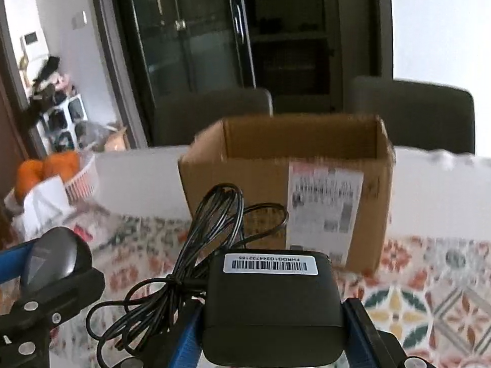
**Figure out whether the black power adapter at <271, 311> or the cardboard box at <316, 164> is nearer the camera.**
black power adapter

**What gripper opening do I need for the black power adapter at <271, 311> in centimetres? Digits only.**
4.8

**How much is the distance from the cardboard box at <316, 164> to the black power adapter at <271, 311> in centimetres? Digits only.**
21.3

